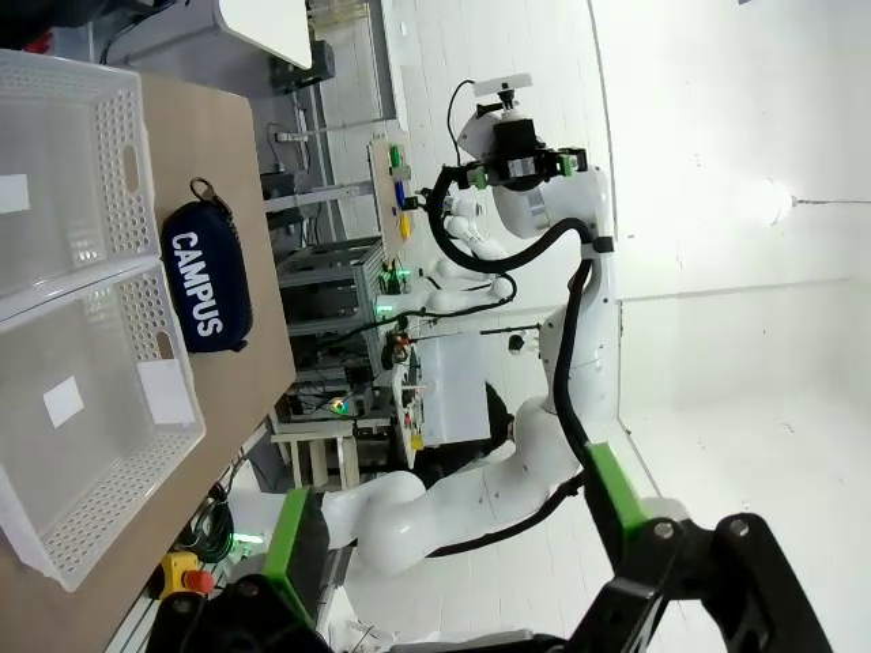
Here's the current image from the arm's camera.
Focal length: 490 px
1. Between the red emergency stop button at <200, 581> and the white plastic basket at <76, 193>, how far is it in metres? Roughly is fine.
0.57 m
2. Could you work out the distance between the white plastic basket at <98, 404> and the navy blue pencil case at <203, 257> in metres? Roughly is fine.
Looks like 0.25 m.
